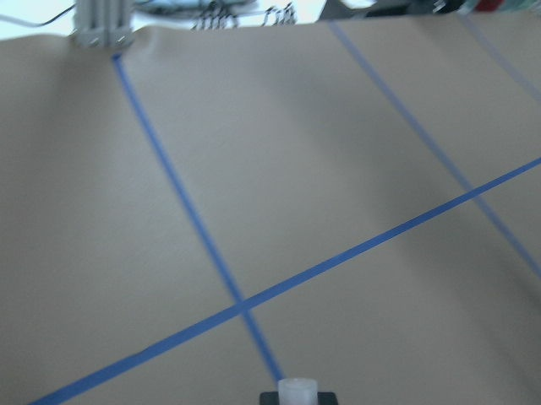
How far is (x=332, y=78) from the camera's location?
25.24 inches

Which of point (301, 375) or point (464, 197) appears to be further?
point (464, 197)

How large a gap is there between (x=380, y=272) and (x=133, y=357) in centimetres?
27.4

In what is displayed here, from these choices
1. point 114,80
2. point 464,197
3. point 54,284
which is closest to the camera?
point 54,284

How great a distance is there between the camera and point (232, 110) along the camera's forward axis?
523mm

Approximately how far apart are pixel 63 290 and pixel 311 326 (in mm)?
225

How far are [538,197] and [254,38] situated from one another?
52.9 cm

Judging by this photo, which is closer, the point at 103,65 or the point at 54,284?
the point at 54,284

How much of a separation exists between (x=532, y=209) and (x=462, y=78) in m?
0.313

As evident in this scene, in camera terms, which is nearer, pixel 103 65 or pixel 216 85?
pixel 103 65

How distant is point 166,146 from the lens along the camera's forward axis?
45.3 cm

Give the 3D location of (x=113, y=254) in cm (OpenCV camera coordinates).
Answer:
(-14.5, 4.6, 36.2)

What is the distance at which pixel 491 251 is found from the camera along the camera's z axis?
0.527 meters

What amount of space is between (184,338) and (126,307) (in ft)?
0.188

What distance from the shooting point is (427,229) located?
0.512 m

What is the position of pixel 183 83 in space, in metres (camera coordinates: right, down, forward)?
(-0.116, -0.161, 0.522)

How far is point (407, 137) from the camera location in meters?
0.613

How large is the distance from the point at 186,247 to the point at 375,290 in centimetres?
21.0

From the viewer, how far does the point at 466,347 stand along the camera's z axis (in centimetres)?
42.7

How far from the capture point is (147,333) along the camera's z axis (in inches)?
13.05

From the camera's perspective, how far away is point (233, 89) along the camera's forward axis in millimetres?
547

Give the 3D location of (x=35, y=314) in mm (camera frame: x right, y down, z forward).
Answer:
(-189, 88, 314)

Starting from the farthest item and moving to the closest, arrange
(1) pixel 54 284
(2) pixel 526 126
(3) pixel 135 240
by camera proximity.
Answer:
(2) pixel 526 126
(3) pixel 135 240
(1) pixel 54 284
